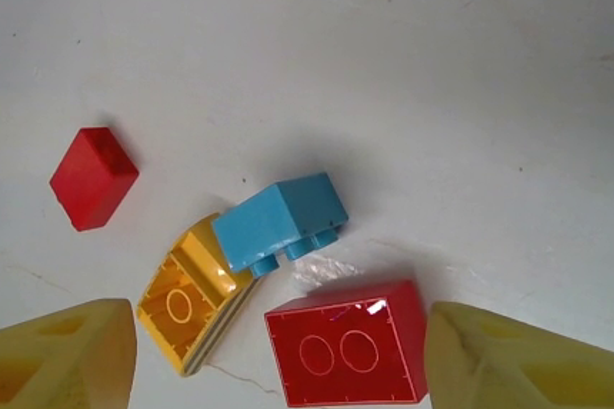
Input: After a quarter turn clockwise of the image, which of the red two-stud brick seen at [346, 361] or the small red brick seen at [93, 178] lies closer to the right edge? Return JSON.
Output: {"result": "the small red brick"}
Input: A hand sweeping in sideways from the right side of the frame would come level with which one first, the red two-stud brick seen at [346, 361] or the small red brick seen at [93, 178]? Return JSON.
Output: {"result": "the red two-stud brick"}
Input: Which side of the blue brick seen at [277, 226] is the midpoint between the small red brick seen at [93, 178] and the blue brick seen at [277, 226], right or left? Return JSON.
Output: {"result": "left"}
Input: If you swept your eyes down from the top edge of the picture, which of the small red brick seen at [93, 178] or the yellow-orange brick seen at [183, 311] would you come to first? Return JSON.
Output: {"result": "the small red brick"}
Input: Turn the image a quarter turn counterclockwise. Which of the yellow-orange brick seen at [183, 311] or the blue brick seen at [277, 226] would then be further right? Return JSON.
Output: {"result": "the yellow-orange brick"}
Input: From the camera's view, which side of the yellow-orange brick seen at [183, 311] should you push, right or left, to slide it away from the red two-stud brick seen at [346, 361]? Return JSON.
Output: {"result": "right"}
